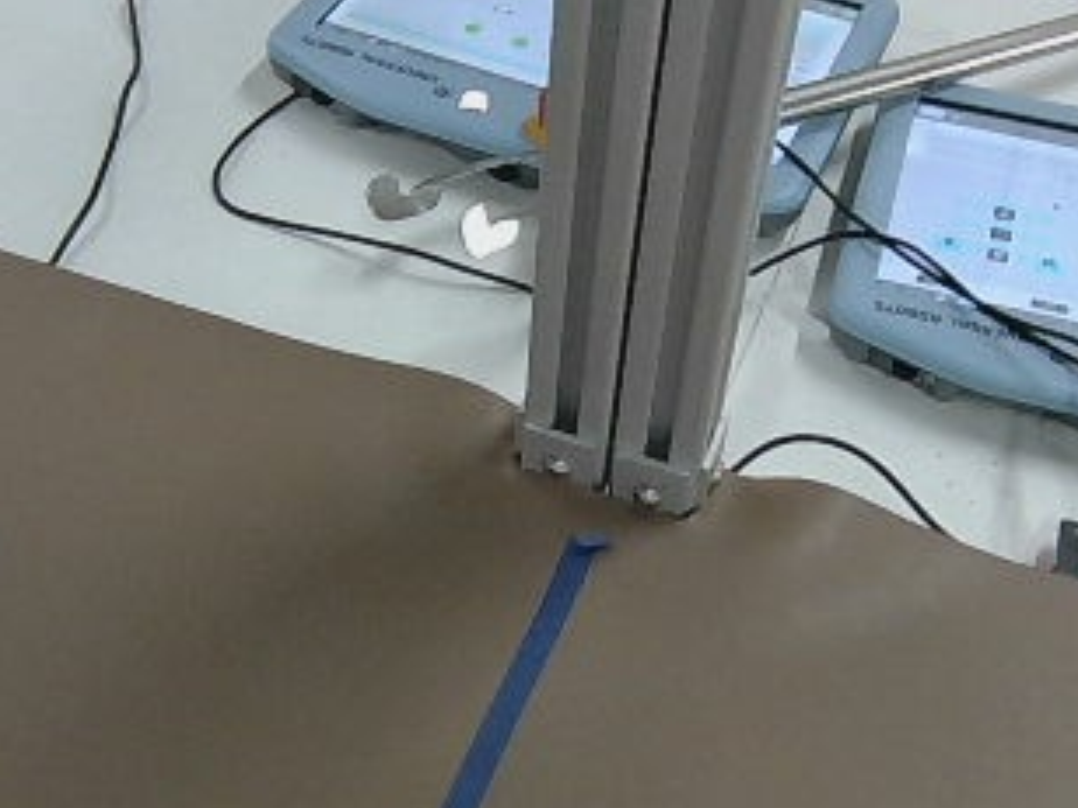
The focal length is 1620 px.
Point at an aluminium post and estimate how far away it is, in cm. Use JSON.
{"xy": [663, 61], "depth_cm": 42.6}
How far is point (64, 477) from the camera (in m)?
0.54
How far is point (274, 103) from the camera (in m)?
0.86
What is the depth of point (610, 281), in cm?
48.3
